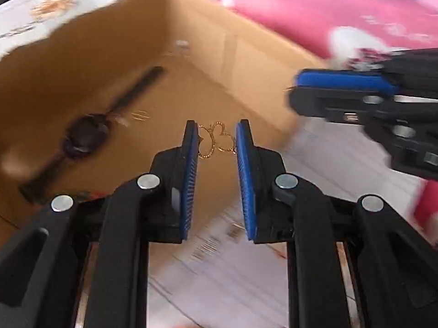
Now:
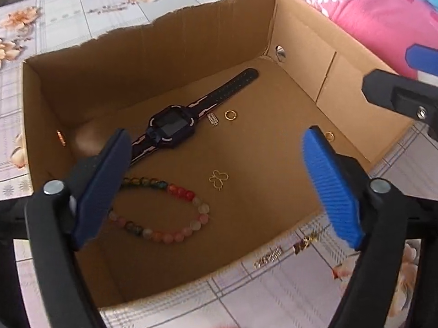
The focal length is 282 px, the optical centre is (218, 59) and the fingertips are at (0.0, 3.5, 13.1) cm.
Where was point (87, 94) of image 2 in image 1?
[1, 118]
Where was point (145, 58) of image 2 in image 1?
[47, 72]
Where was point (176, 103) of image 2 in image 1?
[88, 112]
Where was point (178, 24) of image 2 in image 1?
[75, 33]
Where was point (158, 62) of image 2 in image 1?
[61, 74]
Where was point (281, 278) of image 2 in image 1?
[224, 268]
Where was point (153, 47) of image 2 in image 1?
[55, 60]
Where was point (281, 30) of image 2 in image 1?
[179, 24]
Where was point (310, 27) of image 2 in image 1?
[208, 16]
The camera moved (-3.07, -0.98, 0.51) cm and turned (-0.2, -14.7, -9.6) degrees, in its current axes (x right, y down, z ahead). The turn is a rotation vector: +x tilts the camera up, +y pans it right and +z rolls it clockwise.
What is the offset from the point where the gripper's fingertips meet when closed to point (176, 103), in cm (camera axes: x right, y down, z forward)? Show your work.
Match in image 1: (88, 112)
Lens distortion: too large to triangulate
Depth ≈ 33.3 cm
Right of the camera = (x - centre x) · depth / focal length = (176 - 218) · 33.3 / 282 = -5.0 cm
Down from the camera = (y - centre y) · depth / focal length = (103 - 59) · 33.3 / 282 = 5.2 cm
From the fingertips = (right, down, depth) - fingertips = (-5.0, 5.2, 33.3) - (0.0, 3.5, 13.1) = (-5.0, 1.7, 20.2) cm
Between the fingers? no
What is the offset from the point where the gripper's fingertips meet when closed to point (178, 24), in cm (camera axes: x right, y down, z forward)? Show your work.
Match in image 1: (75, 33)
Lens distortion: too large to triangulate
Depth ≈ 29.1 cm
Right of the camera ≈ -4.1 cm
Down from the camera ≈ -3.8 cm
From the fingertips = (right, down, depth) - fingertips = (-4.1, -3.8, 29.1) - (0.0, 3.5, 13.1) = (-4.1, -7.3, 16.0) cm
Between the fingers? no
